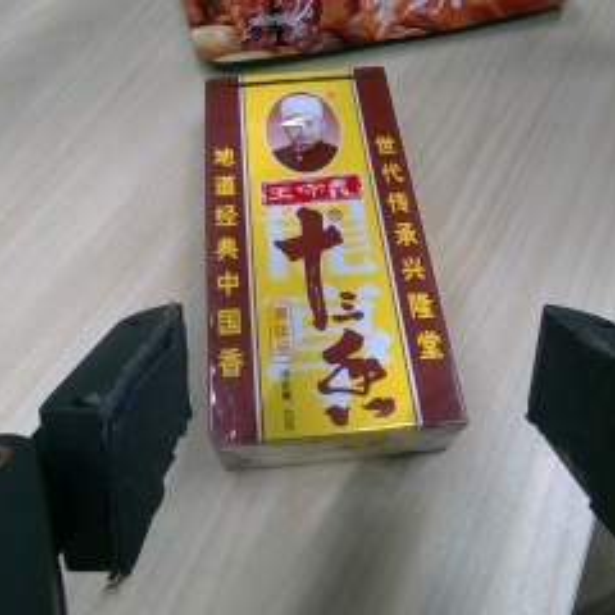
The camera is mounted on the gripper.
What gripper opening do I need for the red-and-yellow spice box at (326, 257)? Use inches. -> 2.2
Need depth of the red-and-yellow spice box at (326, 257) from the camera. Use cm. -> 14.4
